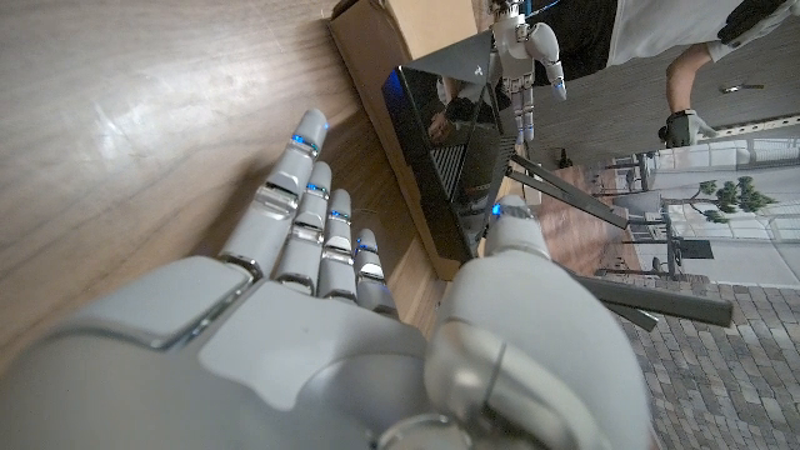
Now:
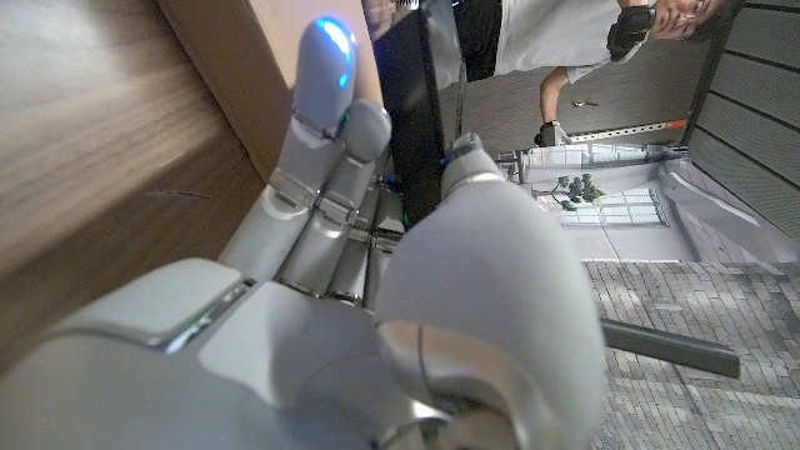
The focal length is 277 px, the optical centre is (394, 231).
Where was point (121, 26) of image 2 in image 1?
[338, 99]
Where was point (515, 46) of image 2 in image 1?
[636, 31]
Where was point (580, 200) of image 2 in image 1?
[735, 210]
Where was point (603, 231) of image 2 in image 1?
[774, 249]
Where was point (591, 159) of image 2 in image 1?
[753, 158]
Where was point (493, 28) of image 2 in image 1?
[606, 15]
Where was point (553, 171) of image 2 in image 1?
[691, 176]
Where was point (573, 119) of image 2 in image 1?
[721, 108]
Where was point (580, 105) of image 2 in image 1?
[733, 90]
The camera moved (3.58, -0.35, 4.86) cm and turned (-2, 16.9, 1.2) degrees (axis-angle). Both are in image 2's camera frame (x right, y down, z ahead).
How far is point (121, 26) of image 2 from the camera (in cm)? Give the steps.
Same point in image 1: (338, 99)
Lens distortion: small, but non-square pixels can throw off triangulation
Depth by eye ≈ 14.8 cm
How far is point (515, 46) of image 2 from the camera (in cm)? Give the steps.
Same point in image 1: (636, 31)
Lens distortion: small, but non-square pixels can throw off triangulation
Depth by eye ≈ 113.4 cm
